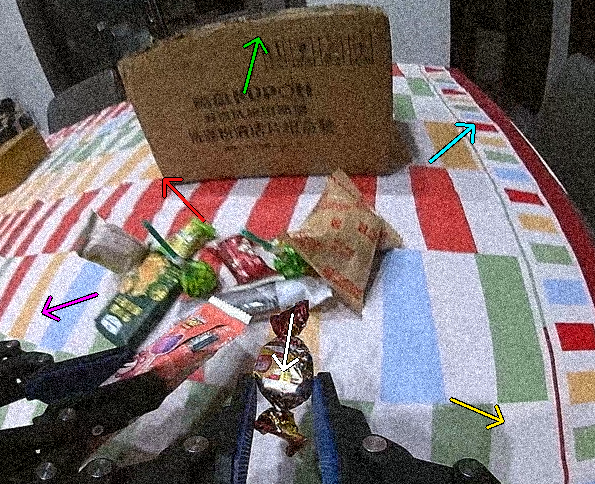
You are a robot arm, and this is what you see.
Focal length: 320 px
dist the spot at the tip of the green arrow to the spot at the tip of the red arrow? 204 mm
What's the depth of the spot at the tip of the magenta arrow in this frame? 231 mm
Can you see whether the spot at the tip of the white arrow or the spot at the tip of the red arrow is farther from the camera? the spot at the tip of the red arrow
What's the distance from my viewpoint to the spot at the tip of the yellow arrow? 128 mm
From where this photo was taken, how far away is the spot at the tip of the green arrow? 206 mm
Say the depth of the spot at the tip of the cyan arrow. 355 mm
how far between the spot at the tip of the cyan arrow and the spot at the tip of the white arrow 393 mm
